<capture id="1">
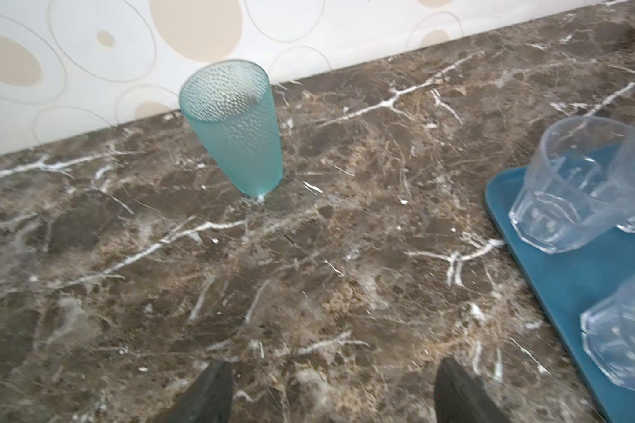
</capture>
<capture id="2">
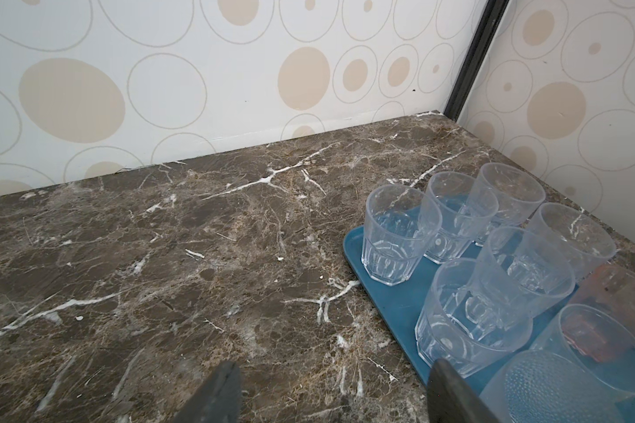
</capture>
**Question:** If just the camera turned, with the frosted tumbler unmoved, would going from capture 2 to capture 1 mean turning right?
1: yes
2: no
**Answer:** 1

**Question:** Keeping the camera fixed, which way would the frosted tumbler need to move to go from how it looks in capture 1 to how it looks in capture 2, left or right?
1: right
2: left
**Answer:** 1

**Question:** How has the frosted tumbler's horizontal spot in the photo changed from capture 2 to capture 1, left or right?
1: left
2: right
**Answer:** 1

